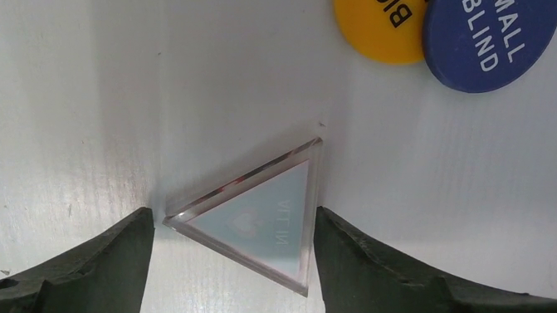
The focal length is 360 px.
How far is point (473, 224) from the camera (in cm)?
15.1
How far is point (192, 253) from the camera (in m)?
0.158
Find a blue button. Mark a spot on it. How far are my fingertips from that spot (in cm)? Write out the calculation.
Where the fingertips would meet: pixel (233, 213), depth ≈ 14.9 cm
Blue button: pixel (494, 11), depth ≈ 11.5 cm
Ahead = object depth - fingertip depth = 11.5 - 14.9 = -3.4 cm
Right of the fingertips ≈ 8.6 cm
Down from the fingertips ≈ -7.0 cm
Total distance = √(ahead² + right² + down²) = √((-3.4)² + 8.6² + (-7.0)²) = 11.6 cm
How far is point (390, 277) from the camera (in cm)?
7.8
